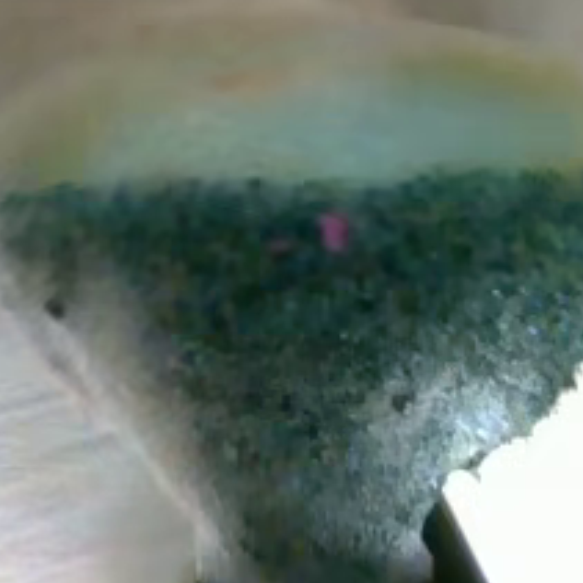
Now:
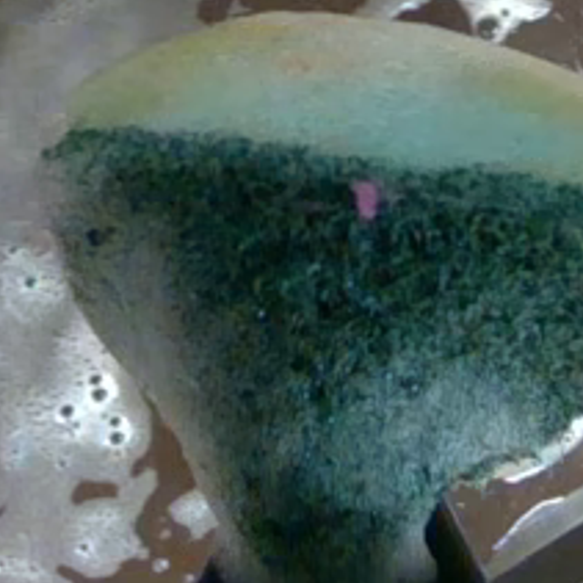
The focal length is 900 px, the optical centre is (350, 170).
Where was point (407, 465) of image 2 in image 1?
moved
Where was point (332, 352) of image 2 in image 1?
moved
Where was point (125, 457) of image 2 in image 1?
out of view
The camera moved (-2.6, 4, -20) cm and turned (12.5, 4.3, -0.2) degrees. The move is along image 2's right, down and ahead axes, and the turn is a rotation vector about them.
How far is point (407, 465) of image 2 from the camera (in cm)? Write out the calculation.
In image 1: it moved, so can't triangulate
Depth by eye ≈ 7.2 cm
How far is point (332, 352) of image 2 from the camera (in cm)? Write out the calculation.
In image 1: it moved, so can't triangulate
Depth by eye ≈ 7.0 cm
